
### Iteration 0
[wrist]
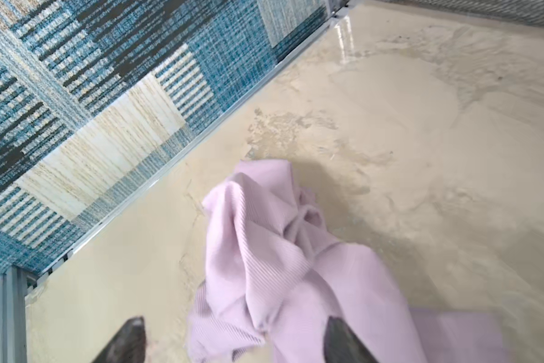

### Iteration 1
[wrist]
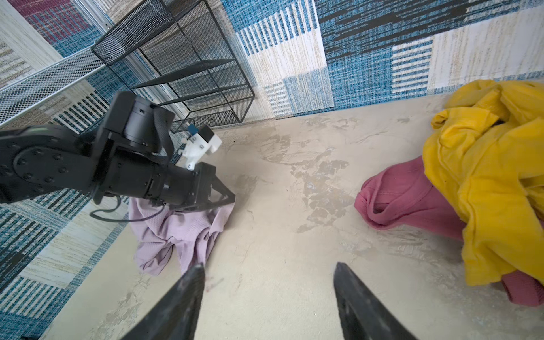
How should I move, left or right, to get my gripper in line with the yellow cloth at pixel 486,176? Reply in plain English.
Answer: Right, that's it.
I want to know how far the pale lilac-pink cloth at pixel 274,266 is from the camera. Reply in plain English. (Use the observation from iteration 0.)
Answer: 211mm, roughly.
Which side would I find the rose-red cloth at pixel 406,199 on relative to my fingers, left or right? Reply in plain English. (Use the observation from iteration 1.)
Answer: It's right for the rose-red cloth at pixel 406,199.
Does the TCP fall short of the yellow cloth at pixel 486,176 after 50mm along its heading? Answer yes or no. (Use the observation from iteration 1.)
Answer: Yes
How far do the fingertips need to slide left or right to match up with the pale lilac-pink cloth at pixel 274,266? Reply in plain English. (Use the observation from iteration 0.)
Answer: Just about 30mm to the right.
